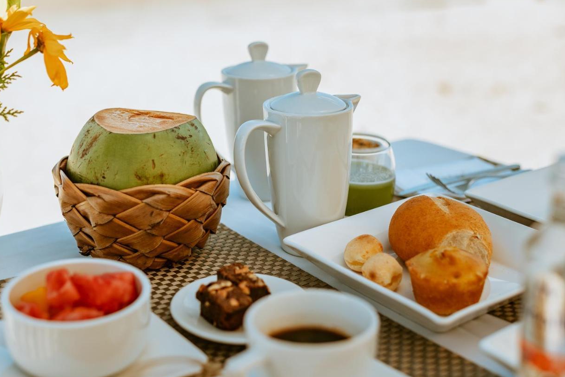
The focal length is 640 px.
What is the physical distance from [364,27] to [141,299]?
5321 millimetres

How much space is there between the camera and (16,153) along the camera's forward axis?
9.63 ft

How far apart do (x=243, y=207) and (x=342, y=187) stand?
0.25m

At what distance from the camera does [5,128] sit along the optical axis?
10.6ft

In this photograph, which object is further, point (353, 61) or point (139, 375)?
point (353, 61)

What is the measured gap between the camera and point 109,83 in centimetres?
384

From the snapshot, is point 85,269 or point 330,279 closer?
point 85,269

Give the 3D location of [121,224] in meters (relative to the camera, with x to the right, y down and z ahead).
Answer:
(-0.21, 0.05, 0.82)

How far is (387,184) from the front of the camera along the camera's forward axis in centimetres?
104

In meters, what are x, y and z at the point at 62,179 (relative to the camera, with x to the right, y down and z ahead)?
(-0.30, -0.01, 0.85)

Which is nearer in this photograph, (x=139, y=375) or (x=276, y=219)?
(x=139, y=375)

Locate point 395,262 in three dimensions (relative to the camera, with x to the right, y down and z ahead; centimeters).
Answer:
(14, 9, 78)

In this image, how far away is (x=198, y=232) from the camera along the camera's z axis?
876mm

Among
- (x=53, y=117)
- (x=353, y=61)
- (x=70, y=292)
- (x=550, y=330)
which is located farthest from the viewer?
(x=353, y=61)

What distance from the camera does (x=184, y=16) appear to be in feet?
19.2

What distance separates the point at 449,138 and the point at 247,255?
107 inches

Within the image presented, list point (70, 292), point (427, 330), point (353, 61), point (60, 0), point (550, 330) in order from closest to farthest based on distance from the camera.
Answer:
point (550, 330), point (70, 292), point (427, 330), point (353, 61), point (60, 0)

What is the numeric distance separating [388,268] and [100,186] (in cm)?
38

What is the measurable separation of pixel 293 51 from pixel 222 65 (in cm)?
74

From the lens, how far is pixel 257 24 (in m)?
5.47

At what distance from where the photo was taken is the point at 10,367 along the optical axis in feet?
2.03

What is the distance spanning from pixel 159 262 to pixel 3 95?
9.82 feet

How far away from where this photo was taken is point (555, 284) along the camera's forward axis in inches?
18.6
